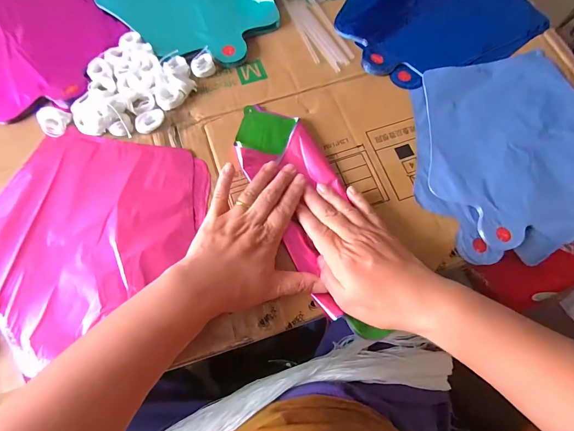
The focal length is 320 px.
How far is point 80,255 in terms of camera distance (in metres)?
0.31

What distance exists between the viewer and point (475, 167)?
34.8 centimetres

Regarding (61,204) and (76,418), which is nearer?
(76,418)

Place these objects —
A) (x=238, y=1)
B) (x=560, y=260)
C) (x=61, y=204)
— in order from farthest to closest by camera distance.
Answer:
(x=560, y=260) → (x=238, y=1) → (x=61, y=204)

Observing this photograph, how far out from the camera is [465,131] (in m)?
0.37

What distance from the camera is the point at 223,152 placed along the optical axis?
35.3 cm

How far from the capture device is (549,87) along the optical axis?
0.40m

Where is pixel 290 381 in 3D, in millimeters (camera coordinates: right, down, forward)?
(5, 221, 418)

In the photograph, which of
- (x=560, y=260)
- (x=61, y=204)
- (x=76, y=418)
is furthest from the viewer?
(x=560, y=260)

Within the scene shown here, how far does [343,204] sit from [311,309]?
0.11m

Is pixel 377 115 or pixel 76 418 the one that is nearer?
pixel 76 418

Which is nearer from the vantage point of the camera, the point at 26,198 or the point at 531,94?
the point at 26,198

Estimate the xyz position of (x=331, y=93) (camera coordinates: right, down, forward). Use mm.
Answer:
(54, -147, 386)

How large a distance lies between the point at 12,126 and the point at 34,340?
0.805 feet

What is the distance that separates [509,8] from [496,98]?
0.534 ft

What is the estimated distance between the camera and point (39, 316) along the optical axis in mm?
291

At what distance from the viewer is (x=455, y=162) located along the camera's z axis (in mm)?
350

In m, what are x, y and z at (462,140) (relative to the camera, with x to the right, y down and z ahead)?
(0.200, -0.085, 0.361)

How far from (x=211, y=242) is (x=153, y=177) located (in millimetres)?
114

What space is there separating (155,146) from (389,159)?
0.868ft

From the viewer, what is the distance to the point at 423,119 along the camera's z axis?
37.4cm

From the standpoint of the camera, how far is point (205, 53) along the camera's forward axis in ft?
1.29

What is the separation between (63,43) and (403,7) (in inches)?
17.58
